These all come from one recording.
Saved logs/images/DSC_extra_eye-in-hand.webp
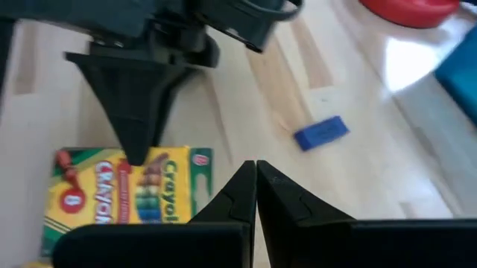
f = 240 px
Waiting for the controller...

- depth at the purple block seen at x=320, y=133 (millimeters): 225
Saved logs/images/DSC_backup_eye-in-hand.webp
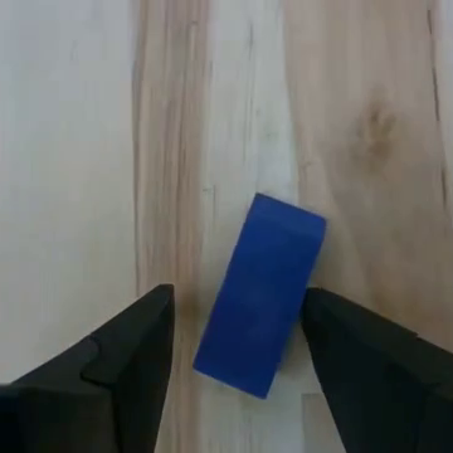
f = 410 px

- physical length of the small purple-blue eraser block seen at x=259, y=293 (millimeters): 42
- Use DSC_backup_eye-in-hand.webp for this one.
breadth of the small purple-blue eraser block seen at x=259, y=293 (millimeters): 18
